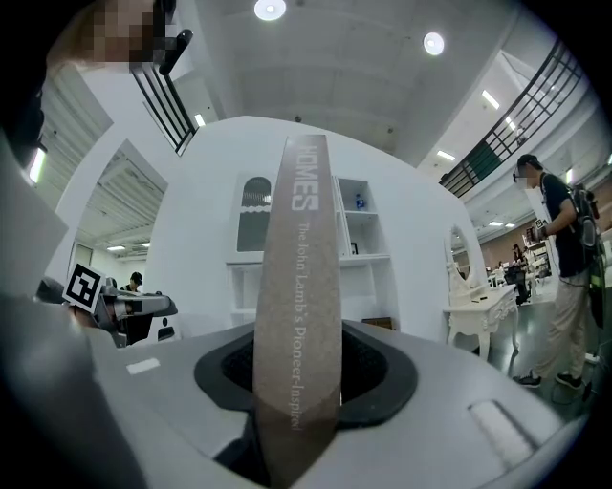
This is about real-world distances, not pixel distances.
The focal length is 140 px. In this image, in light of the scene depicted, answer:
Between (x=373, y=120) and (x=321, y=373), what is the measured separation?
188.68 inches

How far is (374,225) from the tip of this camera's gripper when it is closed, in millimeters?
1094

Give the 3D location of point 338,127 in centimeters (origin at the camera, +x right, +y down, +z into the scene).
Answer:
(86.1, -316.4, 317.5)

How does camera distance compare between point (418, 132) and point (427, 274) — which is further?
point (418, 132)

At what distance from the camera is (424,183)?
4.983ft

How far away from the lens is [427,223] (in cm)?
129.9

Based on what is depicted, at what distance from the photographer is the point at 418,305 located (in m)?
1.002

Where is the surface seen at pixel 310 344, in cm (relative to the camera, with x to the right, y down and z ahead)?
(0.2, 5.1, 6.6)

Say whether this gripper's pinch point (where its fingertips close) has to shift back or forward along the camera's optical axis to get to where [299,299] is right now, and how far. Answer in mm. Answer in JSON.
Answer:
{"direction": "back", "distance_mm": 30}

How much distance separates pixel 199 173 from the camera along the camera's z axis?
1.368m

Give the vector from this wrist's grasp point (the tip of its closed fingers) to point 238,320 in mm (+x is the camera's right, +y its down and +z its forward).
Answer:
(-378, 377, 626)

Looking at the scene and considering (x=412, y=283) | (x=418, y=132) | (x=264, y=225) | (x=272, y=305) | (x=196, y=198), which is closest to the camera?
(x=272, y=305)

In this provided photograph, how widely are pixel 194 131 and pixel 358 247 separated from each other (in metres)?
3.081

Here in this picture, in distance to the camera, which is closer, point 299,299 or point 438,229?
point 299,299

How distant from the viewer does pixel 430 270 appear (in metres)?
1.115

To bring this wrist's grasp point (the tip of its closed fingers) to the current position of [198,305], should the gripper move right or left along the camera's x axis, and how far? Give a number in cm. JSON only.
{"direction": "left", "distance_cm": 84.0}

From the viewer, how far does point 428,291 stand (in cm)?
104.5

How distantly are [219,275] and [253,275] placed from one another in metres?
0.322

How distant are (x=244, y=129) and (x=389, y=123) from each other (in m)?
3.835

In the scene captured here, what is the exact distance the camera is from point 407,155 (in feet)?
11.178

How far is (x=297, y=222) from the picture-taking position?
96mm

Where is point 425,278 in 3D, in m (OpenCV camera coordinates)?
(1.093, 0.300, 1.087)

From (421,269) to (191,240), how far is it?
6.924ft

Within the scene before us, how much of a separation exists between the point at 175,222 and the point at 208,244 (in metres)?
0.537

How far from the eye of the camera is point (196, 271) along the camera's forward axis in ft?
3.362

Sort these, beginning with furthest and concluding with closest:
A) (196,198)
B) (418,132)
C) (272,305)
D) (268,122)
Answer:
(418,132) > (268,122) > (196,198) > (272,305)

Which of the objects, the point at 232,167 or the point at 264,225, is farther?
the point at 232,167
